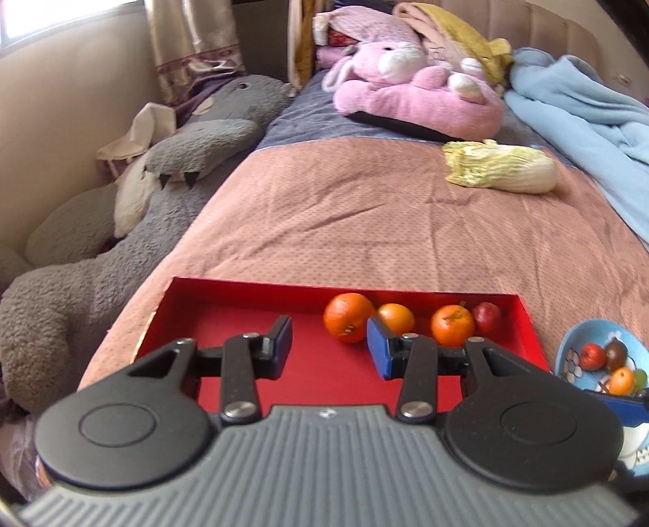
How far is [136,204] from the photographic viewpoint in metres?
0.699

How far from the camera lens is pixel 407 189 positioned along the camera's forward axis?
16.29 inches

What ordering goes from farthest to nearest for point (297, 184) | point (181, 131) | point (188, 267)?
point (181, 131)
point (297, 184)
point (188, 267)

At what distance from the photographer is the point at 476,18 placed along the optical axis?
1.221 metres

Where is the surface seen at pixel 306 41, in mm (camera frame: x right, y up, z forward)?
(-98, 875, 1045)

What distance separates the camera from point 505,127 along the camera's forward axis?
672 millimetres

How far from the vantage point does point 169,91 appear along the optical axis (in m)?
1.119

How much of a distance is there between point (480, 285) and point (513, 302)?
0.048 metres

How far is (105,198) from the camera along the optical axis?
0.752 m

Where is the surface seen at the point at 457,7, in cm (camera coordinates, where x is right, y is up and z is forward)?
(74.6, 141.1, 120.4)

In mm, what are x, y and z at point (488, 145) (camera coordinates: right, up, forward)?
(264, 173, 428)

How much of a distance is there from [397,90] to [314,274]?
1.406ft

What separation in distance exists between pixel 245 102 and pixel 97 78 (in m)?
0.641

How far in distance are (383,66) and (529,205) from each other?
1.278ft

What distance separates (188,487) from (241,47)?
1584mm

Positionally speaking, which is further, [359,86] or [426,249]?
[359,86]

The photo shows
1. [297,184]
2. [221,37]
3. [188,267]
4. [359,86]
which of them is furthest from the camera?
[221,37]

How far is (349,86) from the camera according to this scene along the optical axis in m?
0.562

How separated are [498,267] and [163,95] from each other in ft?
4.862

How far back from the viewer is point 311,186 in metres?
0.398

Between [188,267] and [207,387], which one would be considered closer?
[207,387]

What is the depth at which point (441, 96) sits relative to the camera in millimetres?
480

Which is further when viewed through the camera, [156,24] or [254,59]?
[254,59]
